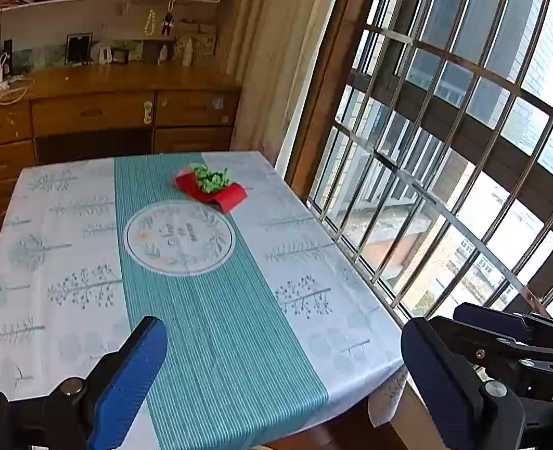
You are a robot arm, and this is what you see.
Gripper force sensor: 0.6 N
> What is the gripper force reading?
0.6 N
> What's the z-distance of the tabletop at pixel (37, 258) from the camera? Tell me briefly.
Around 0.425 metres.
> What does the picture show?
A table with a white and teal leaf-patterned cloth stands beside a barred window, with a red and green item on it, wooden drawers behind, and gripper jaws in the foreground.
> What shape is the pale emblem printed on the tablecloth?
Round
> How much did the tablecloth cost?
The photo can't tell us its price.
